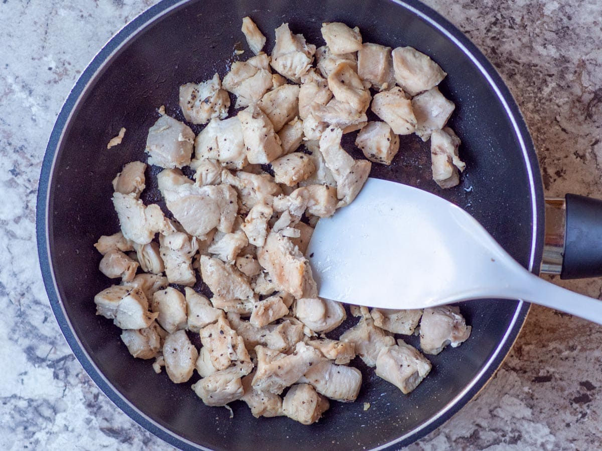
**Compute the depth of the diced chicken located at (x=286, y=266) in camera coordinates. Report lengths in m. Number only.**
0.447

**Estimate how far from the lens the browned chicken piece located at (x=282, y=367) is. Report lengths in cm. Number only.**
44.9

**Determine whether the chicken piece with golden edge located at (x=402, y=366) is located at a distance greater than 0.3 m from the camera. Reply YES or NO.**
YES

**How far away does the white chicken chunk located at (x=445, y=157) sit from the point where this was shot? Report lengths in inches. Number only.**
18.2

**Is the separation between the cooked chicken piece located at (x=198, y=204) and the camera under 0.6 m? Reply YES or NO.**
YES

